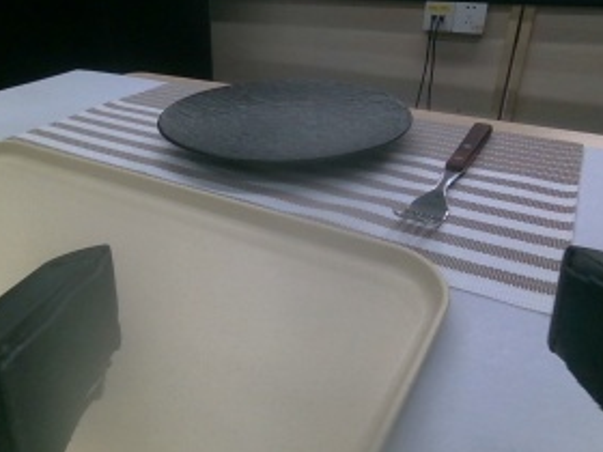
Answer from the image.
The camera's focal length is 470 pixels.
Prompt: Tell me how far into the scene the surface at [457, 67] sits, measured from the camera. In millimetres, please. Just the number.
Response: 1412

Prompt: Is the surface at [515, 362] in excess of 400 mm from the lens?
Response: no

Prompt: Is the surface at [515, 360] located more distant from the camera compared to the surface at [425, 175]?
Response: no

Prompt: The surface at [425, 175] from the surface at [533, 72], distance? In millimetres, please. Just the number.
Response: 1223

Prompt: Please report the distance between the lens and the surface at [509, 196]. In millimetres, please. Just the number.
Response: 304

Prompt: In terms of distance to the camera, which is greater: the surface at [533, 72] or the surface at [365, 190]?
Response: surface at [533, 72]

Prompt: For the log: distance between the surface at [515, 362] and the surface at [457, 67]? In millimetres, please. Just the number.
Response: 1391

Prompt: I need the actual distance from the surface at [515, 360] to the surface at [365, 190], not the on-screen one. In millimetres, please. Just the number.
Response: 157

